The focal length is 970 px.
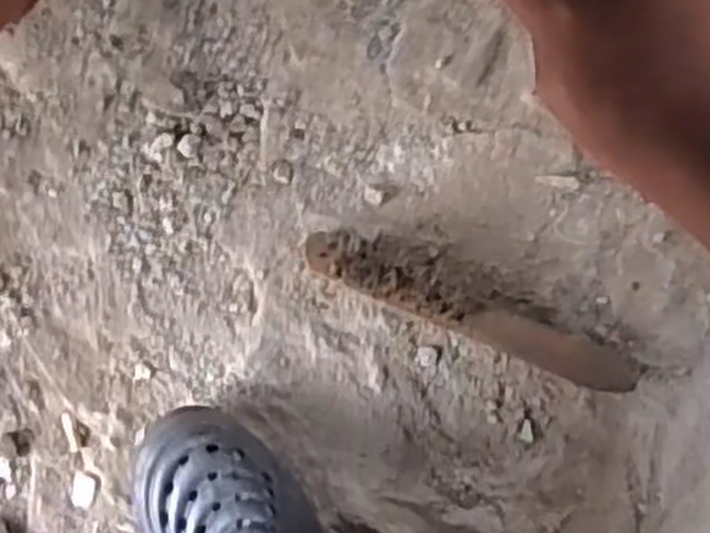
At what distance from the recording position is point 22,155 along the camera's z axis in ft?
2.356

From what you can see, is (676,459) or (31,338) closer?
(676,459)

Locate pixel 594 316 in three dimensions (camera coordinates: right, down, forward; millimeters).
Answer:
(164, 34, 664)

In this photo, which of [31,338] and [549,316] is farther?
[31,338]

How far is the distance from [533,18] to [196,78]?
361 mm

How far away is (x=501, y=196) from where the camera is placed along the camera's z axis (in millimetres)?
666

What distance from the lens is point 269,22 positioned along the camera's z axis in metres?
0.679

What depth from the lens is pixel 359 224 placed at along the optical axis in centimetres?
68.2

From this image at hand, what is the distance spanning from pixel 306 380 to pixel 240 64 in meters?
0.229

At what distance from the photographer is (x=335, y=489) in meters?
0.690

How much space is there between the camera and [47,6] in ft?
2.262

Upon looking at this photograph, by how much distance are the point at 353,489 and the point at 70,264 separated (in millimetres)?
268

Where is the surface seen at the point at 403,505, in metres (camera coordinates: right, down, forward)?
(0.034, 0.168, 0.680)

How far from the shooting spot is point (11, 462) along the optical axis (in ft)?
2.412

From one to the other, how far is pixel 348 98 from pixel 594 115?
12.35 inches

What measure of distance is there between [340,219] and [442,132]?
3.71 inches

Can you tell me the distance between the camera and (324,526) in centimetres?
68.7

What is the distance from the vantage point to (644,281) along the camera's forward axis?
0.652m

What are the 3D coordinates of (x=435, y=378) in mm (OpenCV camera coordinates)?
(57, 79, 684)

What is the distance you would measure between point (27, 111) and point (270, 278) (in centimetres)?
21.8
